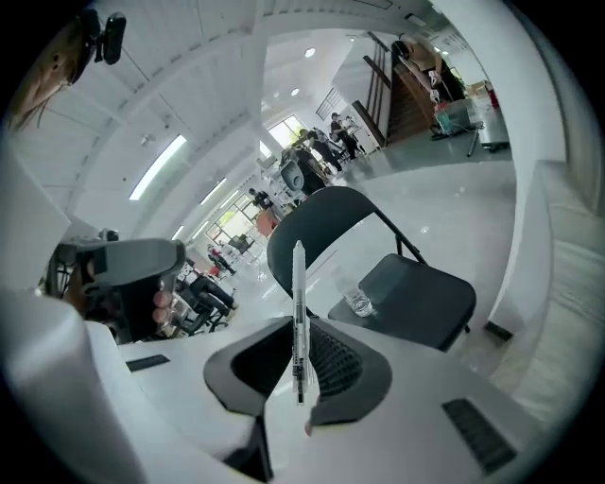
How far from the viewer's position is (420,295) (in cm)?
35.8

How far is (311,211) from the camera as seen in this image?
1.686 feet

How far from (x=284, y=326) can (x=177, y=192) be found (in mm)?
4003

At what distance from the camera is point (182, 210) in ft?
10.760

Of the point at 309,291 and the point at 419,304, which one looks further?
the point at 309,291

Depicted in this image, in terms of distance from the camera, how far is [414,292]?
37.8 cm

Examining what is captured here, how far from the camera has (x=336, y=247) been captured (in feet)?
5.817

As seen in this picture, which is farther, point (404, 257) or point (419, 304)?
point (404, 257)

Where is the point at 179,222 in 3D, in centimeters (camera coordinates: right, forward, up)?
(-348.9, 327.5, 65.4)

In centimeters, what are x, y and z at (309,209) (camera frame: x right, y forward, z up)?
(2.6, 51.6, 13.4)

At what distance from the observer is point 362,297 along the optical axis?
0.420 metres

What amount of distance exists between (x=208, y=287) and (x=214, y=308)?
1.305ft

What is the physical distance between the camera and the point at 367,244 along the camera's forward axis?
1424 mm

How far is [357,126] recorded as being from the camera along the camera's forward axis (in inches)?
115.44

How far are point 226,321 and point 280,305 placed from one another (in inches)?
54.48

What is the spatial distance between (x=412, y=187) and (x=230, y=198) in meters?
4.056
